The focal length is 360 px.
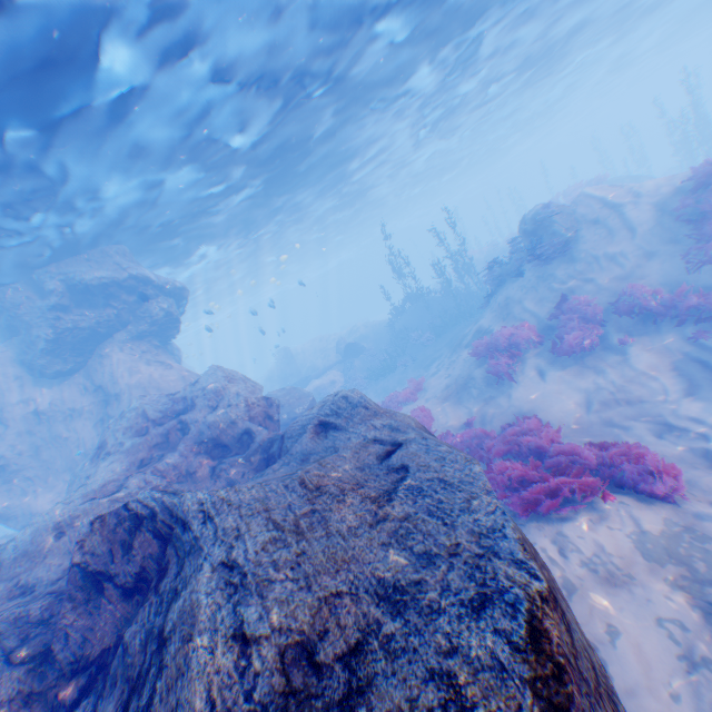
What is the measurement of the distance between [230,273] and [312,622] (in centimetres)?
3381

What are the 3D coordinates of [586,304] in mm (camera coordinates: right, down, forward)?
(7989, -1790, 12320)

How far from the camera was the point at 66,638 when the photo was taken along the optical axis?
15.0 feet

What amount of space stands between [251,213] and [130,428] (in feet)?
53.4

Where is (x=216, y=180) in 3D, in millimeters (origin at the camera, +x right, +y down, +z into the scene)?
(-6422, -8060, 16375)

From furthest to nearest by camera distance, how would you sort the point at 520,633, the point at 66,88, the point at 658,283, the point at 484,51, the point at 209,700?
the point at 484,51 → the point at 658,283 → the point at 66,88 → the point at 209,700 → the point at 520,633

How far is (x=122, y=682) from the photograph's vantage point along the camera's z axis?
362 cm

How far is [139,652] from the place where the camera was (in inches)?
147

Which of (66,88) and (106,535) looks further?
(66,88)

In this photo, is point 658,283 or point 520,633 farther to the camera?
point 658,283

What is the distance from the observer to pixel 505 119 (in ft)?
110

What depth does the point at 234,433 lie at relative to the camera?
32.6 ft

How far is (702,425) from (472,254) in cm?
3155

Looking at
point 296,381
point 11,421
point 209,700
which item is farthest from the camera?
point 296,381

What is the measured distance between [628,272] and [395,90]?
13.2 m

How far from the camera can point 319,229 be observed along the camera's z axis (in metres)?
37.3

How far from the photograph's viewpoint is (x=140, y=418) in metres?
11.2

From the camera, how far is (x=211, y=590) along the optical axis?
10.6ft

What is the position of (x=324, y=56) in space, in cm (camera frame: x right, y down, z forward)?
(-108, -1021, 1212)

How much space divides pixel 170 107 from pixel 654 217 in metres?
16.6

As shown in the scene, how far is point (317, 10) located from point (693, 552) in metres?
14.7

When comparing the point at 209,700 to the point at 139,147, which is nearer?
the point at 209,700

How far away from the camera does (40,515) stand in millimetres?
7344
